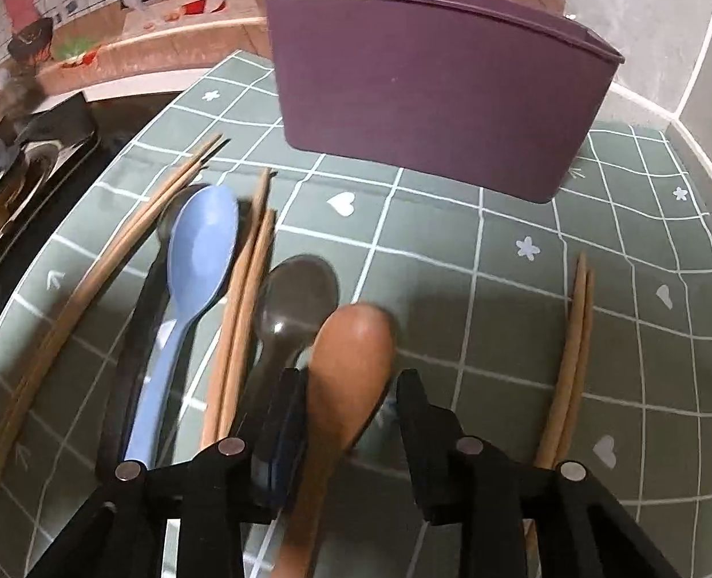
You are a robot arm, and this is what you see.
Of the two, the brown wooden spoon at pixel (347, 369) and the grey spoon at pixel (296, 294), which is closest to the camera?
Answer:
The brown wooden spoon.
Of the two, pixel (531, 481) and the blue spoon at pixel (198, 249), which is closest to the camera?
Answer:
Pixel (531, 481).
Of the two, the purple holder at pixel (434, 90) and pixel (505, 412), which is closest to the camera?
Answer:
Pixel (505, 412).
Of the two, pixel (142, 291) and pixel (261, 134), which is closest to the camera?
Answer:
Pixel (142, 291).
